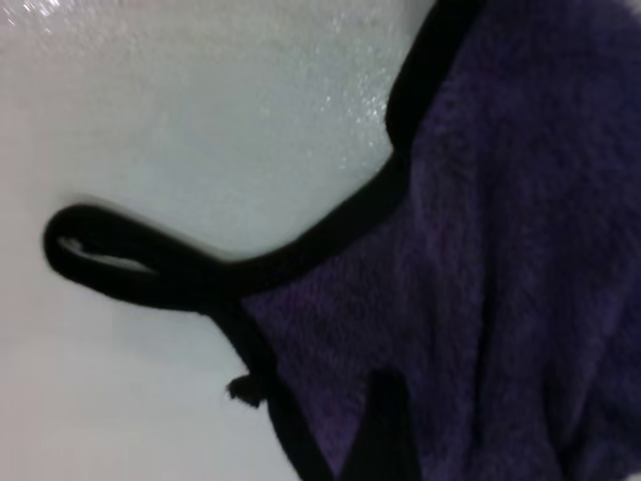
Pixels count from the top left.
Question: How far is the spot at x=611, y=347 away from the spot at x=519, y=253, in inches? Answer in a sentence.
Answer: The distance separating the spot at x=611, y=347 and the spot at x=519, y=253 is roughly 1.1 in.

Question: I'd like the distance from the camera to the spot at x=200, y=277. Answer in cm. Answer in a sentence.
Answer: Along the camera's viewing axis, the spot at x=200, y=277 is 15.7 cm out.

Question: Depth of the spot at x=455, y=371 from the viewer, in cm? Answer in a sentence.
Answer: The spot at x=455, y=371 has a depth from the camera of 14.1 cm.

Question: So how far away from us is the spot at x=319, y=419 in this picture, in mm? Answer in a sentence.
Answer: The spot at x=319, y=419 lies at roughly 155 mm from the camera.

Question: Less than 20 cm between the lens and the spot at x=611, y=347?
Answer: Yep

